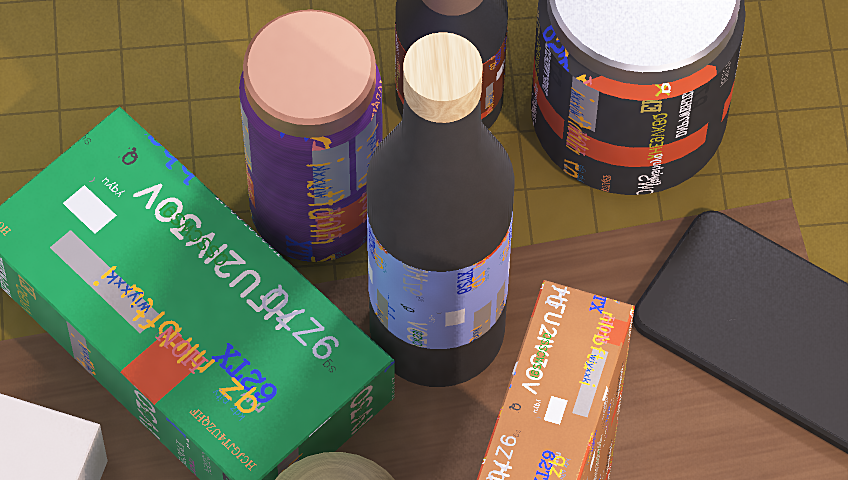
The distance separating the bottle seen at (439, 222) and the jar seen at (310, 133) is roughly 0.3 feet.
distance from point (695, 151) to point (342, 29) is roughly 0.6 feet
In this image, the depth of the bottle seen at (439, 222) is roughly 4.3 feet.
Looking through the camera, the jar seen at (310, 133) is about 4.5 feet away.
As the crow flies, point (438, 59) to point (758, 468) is 0.9 feet.
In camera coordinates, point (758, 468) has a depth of 4.7 feet.
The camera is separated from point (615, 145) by 4.7 feet.
